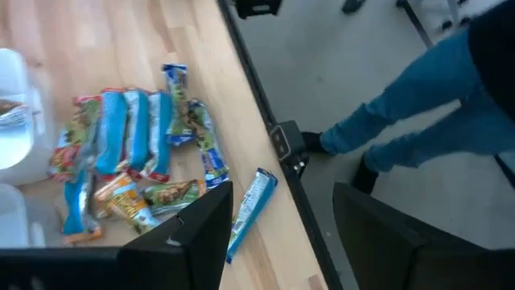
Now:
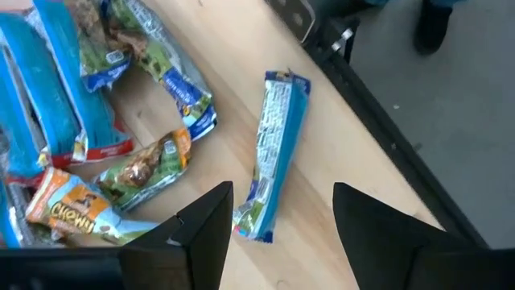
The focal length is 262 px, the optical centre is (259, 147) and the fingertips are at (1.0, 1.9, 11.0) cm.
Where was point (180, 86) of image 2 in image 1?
[214, 158]
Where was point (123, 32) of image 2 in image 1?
[195, 121]
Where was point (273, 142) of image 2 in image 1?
[251, 203]
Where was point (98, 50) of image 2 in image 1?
[182, 125]
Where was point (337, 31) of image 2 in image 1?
[298, 160]
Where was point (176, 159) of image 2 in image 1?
[196, 195]
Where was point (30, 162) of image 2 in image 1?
[111, 165]
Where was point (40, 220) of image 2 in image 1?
[104, 200]
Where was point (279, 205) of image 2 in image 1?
[242, 241]
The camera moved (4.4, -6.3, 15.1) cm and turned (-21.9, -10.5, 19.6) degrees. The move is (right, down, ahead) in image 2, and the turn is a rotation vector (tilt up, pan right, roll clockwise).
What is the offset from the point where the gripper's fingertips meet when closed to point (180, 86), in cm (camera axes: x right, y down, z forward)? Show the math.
In image 1: (214, 158)
Lens distortion: small
Corrected for the turn = (214, 158) rotated by (21.9, 10.5, -19.6) degrees = (250, 64)
Disparity in x = 250 - 180 = 70 px
Pixels from centre = 250 - 259 = -9 px
Depth = (focal length * move right - pixels from centre * move ahead) / disparity = (262 * 4.4 - (-9) * 15.1) / 70 = (1152.8 - (-135.9)) / 70 = 1288.7 / 70 = 18.4 cm
Right of the camera = (x - centre x) * depth / focal length = (180 - 259) * 18.4 / 262 = -5.5 cm
Down from the camera = (y - centre y) * depth / focal length = (86 - 147) * 18.4 / 262 = -4.3 cm
From the fingertips = (right, down, depth) - fingertips = (-5.5, -4.3, 18.4) - (1.0, 1.9, 11.0) = (-6.5, -6.2, 7.4) cm
Between the fingers? no
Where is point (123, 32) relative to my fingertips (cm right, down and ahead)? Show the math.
In image 1: (195, 121)
Lens distortion: small
Corrected for the turn = (195, 121) rotated by (21.9, 10.5, -19.6) degrees = (217, 33)
Disparity in x = 217 - 123 = 94 px
Pixels from centre = 217 - 259 = -42 px
Depth = (focal length * move right - pixels from centre * move ahead) / disparity = (262 * 4.4 - (-42) * 15.1) / 94 = (1152.8 - (-634.2)) / 94 = 1787 / 94 = 19.0 cm
Right of the camera: about -10.1 cm
Down from the camera: about -8.4 cm
From the fingertips = (right, down, depth) - fingertips = (-10.1, -8.4, 19.0) - (1.0, 1.9, 11.0) = (-11.1, -10.3, 8.0) cm
Between the fingers? no
